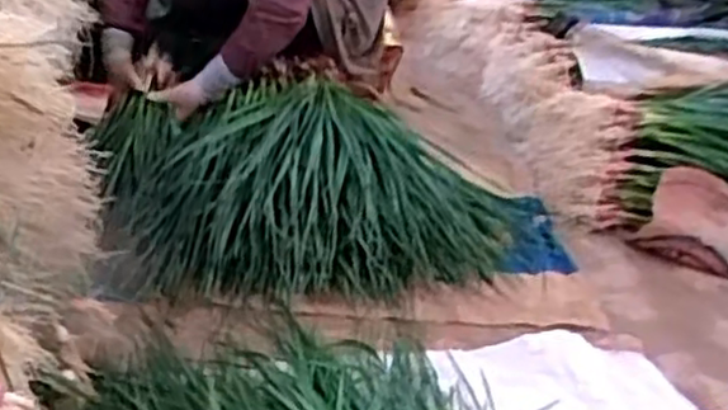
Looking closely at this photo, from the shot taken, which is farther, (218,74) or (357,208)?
(218,74)

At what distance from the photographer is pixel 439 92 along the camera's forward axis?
6.970 ft

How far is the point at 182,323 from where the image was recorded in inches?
50.25

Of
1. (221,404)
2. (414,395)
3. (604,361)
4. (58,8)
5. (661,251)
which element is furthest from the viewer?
(661,251)

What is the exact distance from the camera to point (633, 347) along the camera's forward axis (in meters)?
1.397

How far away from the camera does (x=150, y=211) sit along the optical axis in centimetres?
138.5

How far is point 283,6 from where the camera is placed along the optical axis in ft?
5.263

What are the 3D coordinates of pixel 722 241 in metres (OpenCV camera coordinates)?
(0.613, 0.063, 1.624)

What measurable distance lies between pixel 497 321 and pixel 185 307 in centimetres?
46.7

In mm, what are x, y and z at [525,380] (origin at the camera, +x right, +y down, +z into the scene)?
(223, 242, 1289)

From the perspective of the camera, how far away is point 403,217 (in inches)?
55.13

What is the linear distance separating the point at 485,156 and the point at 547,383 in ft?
2.000

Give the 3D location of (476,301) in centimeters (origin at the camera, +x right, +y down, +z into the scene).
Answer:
(17.2, 14.8, 142.6)

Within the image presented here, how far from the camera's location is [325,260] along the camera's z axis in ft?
4.425

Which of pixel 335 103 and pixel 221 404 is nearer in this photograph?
pixel 221 404

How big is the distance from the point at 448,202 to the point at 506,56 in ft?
1.949

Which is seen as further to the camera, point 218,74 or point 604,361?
point 218,74

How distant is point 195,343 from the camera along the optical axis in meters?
1.229

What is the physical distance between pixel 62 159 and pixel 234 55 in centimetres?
82.8

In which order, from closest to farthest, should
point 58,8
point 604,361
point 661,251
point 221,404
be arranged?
point 58,8 → point 221,404 → point 604,361 → point 661,251

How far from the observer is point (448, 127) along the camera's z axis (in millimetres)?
2030

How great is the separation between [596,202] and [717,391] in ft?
1.382

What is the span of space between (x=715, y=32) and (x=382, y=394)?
56.65 inches
